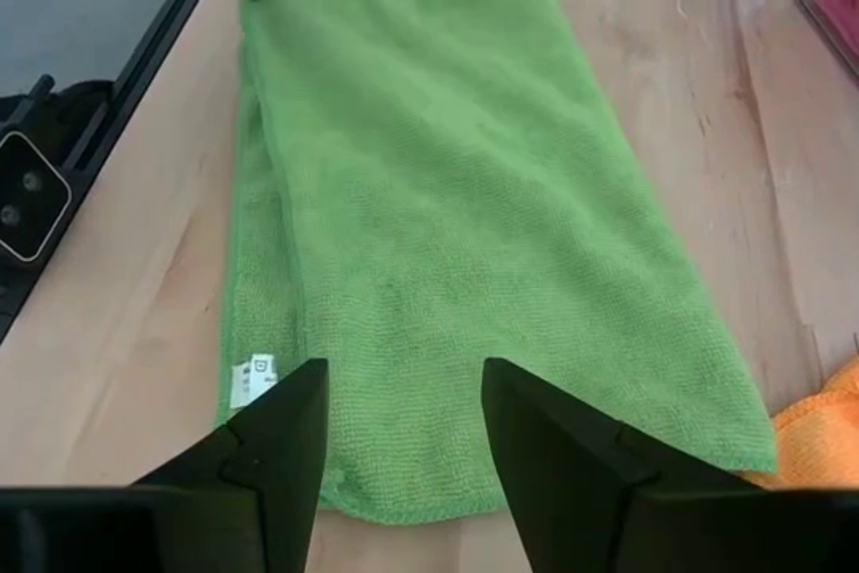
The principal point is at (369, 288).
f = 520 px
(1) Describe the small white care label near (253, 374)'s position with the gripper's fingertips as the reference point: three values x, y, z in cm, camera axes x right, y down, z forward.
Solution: (-5.5, 1.6, 10.0)
